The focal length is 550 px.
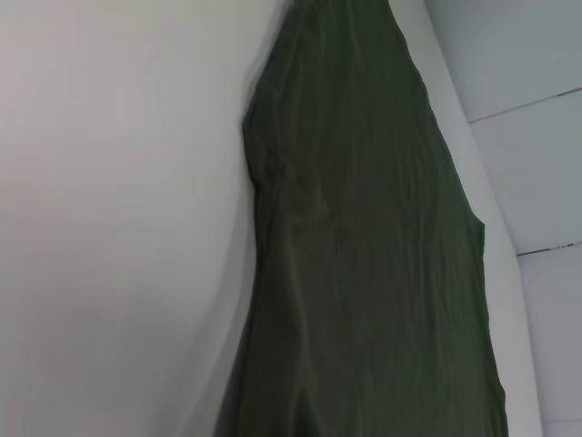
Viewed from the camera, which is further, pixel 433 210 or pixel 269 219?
pixel 433 210

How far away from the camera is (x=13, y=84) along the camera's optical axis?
154 millimetres

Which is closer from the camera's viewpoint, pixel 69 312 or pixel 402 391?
pixel 69 312

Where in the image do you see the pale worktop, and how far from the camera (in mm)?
(117, 227), 176 mm

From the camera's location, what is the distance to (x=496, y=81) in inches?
36.61

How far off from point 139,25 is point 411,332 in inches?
11.62

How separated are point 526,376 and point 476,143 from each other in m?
0.412

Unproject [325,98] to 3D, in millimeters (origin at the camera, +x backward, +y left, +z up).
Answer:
(-362, -26, 81)

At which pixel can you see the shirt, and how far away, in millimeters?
(365, 254), 363 millimeters

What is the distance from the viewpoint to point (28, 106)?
0.157m

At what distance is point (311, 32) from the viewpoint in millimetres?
366

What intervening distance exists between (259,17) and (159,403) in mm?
220

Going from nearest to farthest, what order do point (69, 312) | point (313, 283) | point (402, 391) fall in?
point (69, 312), point (313, 283), point (402, 391)

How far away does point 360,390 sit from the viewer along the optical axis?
305 mm

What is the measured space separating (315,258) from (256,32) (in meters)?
0.127

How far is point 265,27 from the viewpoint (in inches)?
12.42

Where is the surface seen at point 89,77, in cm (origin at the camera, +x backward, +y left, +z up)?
(-18.1, 6.3, 4.7)

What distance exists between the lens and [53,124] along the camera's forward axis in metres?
0.163

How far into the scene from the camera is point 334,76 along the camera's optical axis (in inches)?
15.24
